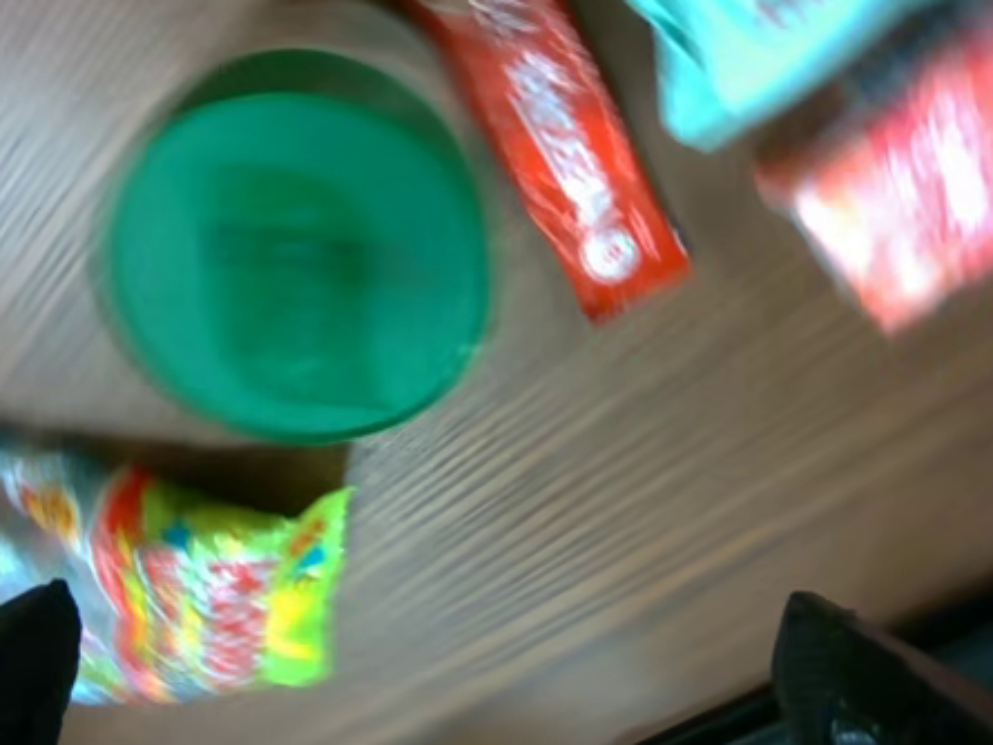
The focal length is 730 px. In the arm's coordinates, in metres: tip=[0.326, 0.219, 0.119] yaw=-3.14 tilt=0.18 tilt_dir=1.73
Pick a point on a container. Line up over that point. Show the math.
Container: at (351, 188)
Where the gripper would land: (415, 229)
Gap right in the picture ≈ -0.016 m
Gap up in the picture ≈ 0.012 m
Picture right, in the arm's axes = (cos(yaw), sin(yaw)) = (cos(-3.14), sin(-3.14)) = (-1.000, -0.002)
Picture up, in the arm's axes = (-sin(yaw), cos(yaw)) = (0.002, -1.000)
Move = gap right × picture right + gap up × picture up = -0.016 × (-1.000, -0.002) + 0.012 × (0.002, -1.000) = (0.016, -0.012) m
Goal = tip + move = (0.326, 0.219) + (0.016, -0.012) = (0.342, 0.207) m
Distance to move = √(0.016² + (-0.012)²) = 0.02000 m
Lined up to begin with (within 0.02 m)? 0.02000 ≥ 0.02, so no
